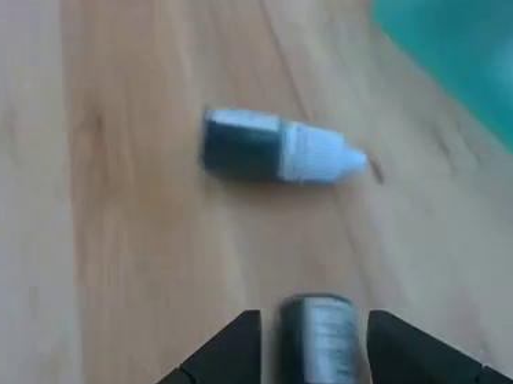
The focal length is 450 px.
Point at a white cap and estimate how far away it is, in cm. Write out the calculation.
Location: (318, 157)
Endpoints: (320, 183), (327, 129)
Apparent size = sqrt((327 - 320)**2 + (183 - 129)**2) = 54 px
Actual size ~ 1.6 cm
Distance from the camera = focal length * actual size / apparent size = 450 * 1.6 / 54 = 13.3 cm
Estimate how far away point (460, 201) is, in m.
0.15
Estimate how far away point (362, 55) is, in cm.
17.4
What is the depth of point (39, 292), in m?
0.12
